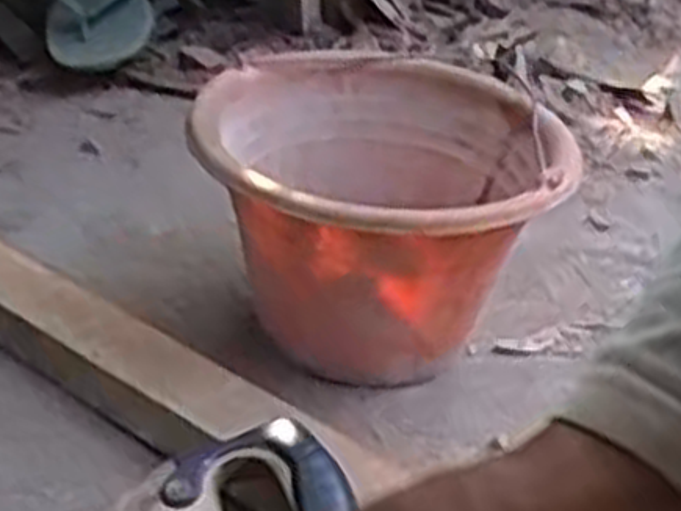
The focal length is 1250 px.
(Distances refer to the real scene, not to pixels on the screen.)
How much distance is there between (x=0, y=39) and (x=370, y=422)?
77.2cm

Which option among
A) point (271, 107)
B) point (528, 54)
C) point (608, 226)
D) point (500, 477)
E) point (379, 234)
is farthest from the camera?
point (528, 54)

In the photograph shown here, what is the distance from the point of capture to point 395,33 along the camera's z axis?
56.71 inches

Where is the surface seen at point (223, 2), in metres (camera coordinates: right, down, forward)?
(-0.136, -0.296, 1.492)

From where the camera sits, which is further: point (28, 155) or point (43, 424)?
point (28, 155)

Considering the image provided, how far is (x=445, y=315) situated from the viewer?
0.832m

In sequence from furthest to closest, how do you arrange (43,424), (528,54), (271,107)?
1. (528,54)
2. (271,107)
3. (43,424)

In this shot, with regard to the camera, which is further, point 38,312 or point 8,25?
point 8,25

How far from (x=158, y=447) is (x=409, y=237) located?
0.207 m

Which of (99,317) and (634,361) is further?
(99,317)

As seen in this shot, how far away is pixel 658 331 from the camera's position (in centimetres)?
37.1

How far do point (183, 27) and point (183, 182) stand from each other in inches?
13.90

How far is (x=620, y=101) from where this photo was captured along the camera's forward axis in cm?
128.3

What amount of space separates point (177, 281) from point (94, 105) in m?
0.333

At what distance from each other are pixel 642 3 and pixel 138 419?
95.9 cm

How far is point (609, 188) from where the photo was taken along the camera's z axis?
1145 mm

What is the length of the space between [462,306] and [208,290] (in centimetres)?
21.1

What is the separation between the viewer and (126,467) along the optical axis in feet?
2.488

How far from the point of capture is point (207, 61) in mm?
1371

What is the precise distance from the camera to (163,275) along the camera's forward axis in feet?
3.204

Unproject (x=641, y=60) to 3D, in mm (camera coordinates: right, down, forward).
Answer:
(345, -224, 1423)

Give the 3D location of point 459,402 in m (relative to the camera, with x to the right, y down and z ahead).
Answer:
(0.081, 0.100, 0.852)

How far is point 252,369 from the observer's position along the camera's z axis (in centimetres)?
82.0
